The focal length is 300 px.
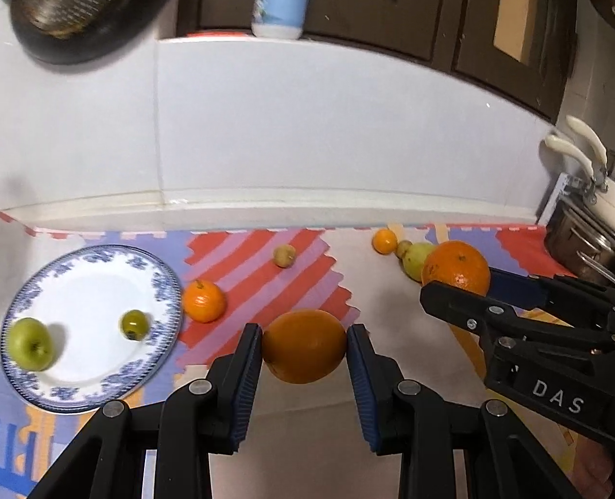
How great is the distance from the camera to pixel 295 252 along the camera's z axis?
1.130 feet

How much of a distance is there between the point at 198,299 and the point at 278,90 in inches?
9.28

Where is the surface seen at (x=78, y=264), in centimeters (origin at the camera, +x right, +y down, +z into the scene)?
(-27.6, 1.6, 28.3)

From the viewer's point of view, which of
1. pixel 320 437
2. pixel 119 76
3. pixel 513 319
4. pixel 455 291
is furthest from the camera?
pixel 119 76

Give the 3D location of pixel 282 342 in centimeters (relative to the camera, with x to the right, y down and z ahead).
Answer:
(-0.9, 3.5, 10.7)

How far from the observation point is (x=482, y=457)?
5.1 cm

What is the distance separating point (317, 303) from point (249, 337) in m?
0.21

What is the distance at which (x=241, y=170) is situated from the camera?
350 mm

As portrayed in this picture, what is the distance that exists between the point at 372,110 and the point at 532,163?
0.37m

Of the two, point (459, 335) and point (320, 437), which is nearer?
point (320, 437)

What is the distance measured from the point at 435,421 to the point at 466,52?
1.706 feet

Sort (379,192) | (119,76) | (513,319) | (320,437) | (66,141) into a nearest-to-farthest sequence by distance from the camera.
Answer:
(513,319), (320,437), (119,76), (66,141), (379,192)

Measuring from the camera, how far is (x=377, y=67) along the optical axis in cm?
30.1

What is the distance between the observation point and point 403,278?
357mm

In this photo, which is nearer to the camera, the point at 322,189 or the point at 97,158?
the point at 97,158

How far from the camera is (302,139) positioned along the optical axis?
343 millimetres

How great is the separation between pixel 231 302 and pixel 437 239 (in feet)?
1.07

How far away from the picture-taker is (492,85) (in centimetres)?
39.7

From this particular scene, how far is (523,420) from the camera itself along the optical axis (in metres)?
0.20

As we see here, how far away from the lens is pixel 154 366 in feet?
0.67

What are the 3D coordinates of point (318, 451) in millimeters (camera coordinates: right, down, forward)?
(8, 149, 183)

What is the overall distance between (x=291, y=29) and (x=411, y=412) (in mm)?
355
